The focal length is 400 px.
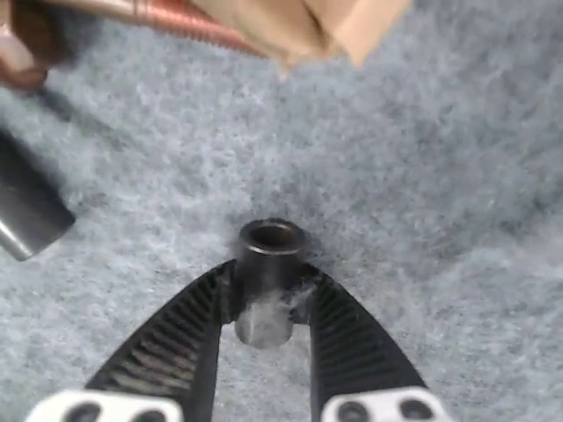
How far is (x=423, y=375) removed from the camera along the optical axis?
140mm

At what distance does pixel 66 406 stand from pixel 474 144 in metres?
0.106

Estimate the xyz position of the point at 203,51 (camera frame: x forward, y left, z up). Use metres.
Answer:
(0.093, 0.020, 0.037)

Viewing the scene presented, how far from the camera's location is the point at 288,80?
0.313ft

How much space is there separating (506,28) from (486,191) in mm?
40

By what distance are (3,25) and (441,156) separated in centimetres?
10.2

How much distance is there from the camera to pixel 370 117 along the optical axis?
0.324ft

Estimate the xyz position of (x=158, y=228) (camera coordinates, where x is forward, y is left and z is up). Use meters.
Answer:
(0.115, 0.038, -0.005)

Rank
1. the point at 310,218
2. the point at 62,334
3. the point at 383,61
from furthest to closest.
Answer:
the point at 62,334, the point at 310,218, the point at 383,61

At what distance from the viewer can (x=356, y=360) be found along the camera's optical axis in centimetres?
8.9

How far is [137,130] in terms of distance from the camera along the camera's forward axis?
102mm

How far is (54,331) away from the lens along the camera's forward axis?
136mm

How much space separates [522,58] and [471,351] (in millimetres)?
93

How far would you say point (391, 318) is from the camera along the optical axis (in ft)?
0.420

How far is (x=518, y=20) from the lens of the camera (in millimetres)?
87

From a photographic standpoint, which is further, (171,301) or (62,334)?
(62,334)

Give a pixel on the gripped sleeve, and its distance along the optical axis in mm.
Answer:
(269, 242), 111 mm

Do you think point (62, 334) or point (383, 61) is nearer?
point (383, 61)
